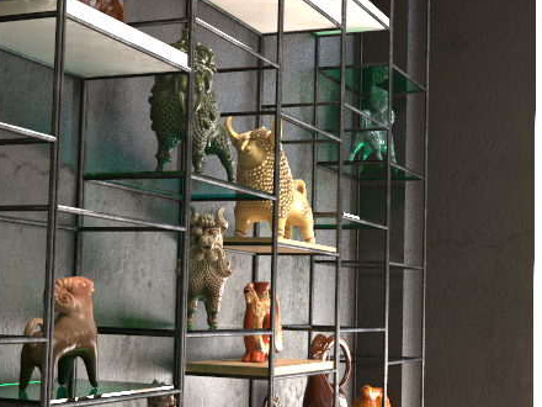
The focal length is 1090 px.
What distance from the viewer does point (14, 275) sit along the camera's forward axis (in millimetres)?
2167

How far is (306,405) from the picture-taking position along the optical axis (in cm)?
337

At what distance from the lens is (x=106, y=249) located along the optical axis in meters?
2.50

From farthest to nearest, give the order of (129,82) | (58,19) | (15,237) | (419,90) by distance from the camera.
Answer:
(419,90) > (129,82) > (15,237) > (58,19)

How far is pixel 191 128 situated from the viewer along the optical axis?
2.31 m

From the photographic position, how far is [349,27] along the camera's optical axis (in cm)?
372

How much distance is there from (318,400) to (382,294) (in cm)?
94

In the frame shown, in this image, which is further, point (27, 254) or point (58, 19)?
point (27, 254)

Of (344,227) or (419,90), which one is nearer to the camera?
(344,227)

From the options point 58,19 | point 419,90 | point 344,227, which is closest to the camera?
point 58,19

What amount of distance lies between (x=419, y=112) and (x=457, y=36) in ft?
1.20

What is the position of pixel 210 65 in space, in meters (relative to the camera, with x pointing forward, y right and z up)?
(2.51, -0.14, 0.32)

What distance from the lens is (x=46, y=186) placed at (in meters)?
2.28

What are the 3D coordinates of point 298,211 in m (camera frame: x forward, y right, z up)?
(3.08, 0.08, -0.02)

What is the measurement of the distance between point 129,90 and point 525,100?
221 cm

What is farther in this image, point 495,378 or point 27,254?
point 495,378

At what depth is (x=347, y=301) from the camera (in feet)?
13.5

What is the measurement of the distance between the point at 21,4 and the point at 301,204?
134 centimetres

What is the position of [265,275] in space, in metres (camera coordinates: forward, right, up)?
(3.38, -0.02, -0.22)

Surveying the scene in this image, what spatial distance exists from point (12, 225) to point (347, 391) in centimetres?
221

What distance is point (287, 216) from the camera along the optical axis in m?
3.07

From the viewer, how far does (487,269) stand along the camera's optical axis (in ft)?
14.3

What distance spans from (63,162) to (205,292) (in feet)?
1.47
